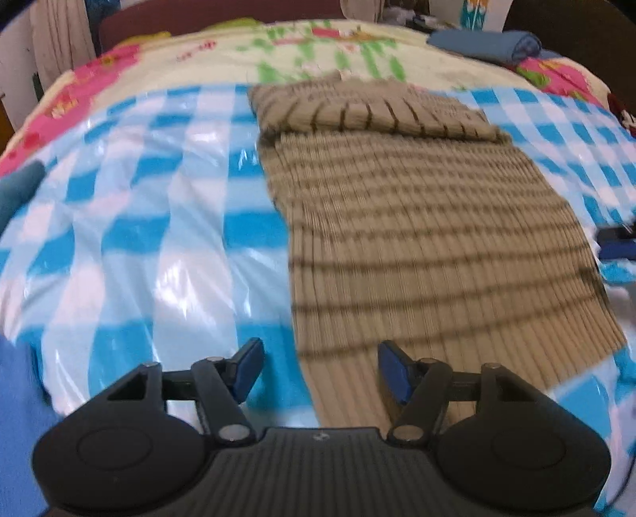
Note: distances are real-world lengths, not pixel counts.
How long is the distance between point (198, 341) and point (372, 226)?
15.1 centimetres

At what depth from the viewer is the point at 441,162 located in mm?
286

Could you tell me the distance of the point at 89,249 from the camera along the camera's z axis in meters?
0.194

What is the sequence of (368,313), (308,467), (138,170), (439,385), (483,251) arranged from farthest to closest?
(138,170)
(483,251)
(368,313)
(439,385)
(308,467)

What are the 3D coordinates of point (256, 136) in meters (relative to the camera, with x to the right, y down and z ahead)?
(-0.073, -0.160, 0.308)

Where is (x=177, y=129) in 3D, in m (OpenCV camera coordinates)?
(-0.176, -0.180, 0.301)

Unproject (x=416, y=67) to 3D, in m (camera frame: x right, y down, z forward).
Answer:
(0.190, -0.407, 0.451)

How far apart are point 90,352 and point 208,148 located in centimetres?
23.8

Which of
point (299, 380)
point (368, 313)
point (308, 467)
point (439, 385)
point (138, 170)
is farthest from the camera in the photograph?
point (138, 170)

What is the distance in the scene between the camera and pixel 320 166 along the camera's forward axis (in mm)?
274

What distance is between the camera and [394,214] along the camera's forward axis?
0.236m

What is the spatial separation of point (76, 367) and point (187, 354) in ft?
0.293

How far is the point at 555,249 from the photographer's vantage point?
0.755 ft

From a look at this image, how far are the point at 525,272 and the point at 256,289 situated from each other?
0.730 feet

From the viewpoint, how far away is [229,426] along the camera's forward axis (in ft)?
0.203

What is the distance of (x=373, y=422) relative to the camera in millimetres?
151

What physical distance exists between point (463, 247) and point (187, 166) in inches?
10.63

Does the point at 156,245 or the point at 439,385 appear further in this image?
the point at 156,245

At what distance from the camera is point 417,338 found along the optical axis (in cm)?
18.8

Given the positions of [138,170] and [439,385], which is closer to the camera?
[439,385]

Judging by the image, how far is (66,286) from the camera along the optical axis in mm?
176

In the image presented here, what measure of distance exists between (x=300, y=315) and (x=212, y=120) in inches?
11.28

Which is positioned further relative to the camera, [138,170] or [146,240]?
[138,170]
